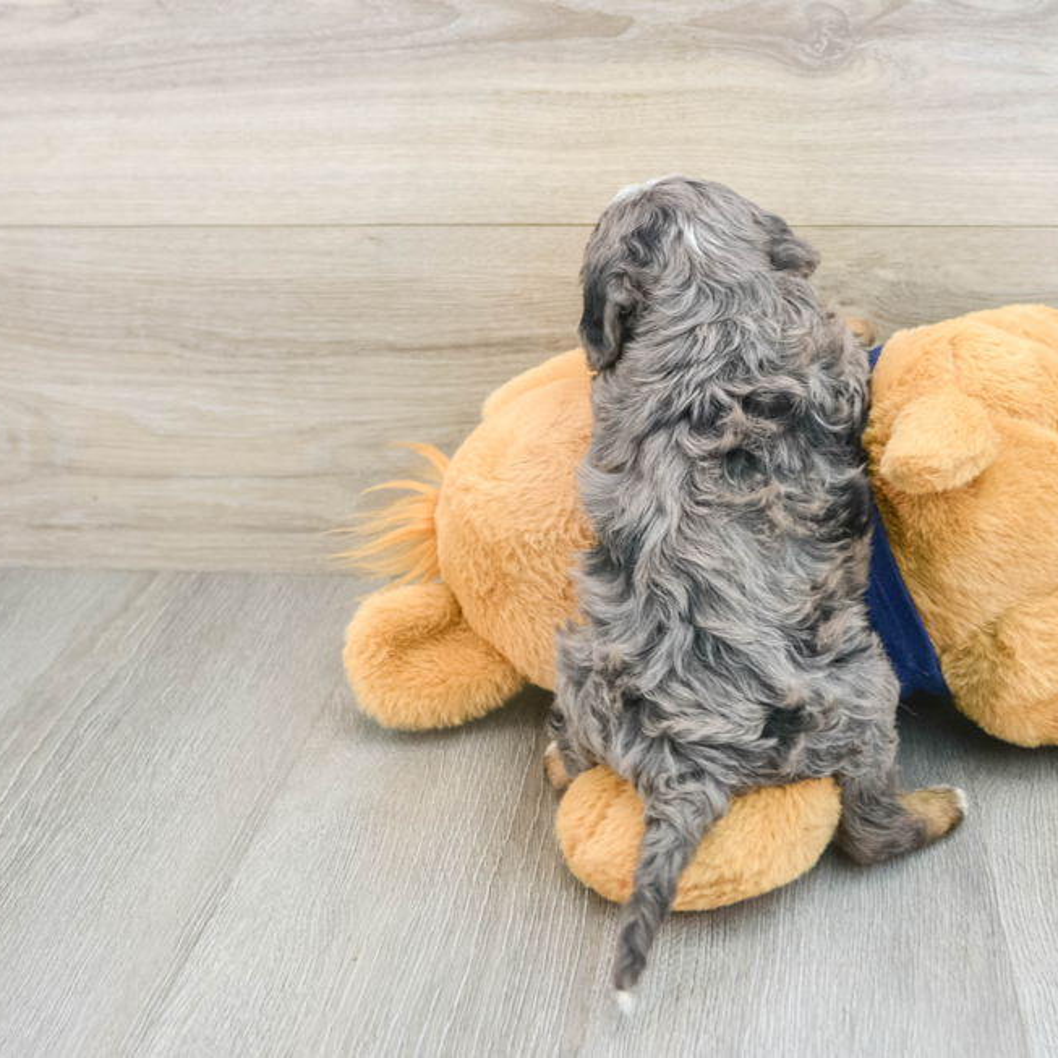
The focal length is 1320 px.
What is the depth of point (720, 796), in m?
0.55
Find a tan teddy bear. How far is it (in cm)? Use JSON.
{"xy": [984, 566], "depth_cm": 59.9}
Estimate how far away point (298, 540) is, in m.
0.85
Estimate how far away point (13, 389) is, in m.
0.82
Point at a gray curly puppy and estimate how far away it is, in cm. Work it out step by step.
Location: (725, 546)
Endpoints: (627, 1000), (699, 183)
Span in the image = sqrt((699 - 627)^2 + (1000 - 183)^2) = 820 px
Actual span: about 35.1 cm
Distance from the camera = focal length * actual span / span in the image = 1320 * 35.1 / 820 = 56.5 cm
